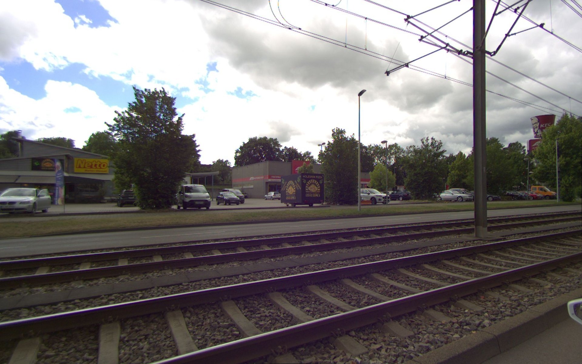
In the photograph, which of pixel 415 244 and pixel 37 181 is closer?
pixel 415 244

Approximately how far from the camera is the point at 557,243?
815cm

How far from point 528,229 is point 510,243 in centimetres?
350

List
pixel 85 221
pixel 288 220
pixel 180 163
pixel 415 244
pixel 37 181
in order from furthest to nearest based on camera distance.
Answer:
1. pixel 37 181
2. pixel 180 163
3. pixel 288 220
4. pixel 85 221
5. pixel 415 244

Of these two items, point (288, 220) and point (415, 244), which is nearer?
point (415, 244)

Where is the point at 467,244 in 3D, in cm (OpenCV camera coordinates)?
(448, 148, 765)

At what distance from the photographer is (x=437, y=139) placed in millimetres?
36423

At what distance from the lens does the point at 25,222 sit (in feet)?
41.3

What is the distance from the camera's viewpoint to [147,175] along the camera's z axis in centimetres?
1934

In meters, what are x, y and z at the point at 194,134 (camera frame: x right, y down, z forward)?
(-6.50, -3.13, 19.56)

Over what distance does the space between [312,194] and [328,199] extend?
5.04 meters

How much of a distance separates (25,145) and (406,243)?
47314 mm

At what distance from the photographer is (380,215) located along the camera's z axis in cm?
1850

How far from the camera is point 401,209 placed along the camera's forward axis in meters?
22.3

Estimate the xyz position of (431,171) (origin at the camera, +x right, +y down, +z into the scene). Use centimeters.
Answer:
(1622, -140, 3500)

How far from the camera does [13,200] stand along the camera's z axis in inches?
611

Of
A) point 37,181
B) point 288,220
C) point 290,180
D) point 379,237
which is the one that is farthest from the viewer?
point 37,181

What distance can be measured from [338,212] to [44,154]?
36252 millimetres

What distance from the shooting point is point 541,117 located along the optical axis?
53.4 m

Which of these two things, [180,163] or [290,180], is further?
[290,180]

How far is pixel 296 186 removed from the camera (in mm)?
24801

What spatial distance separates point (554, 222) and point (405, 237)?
26.1 feet

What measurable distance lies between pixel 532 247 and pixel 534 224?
15.6 ft
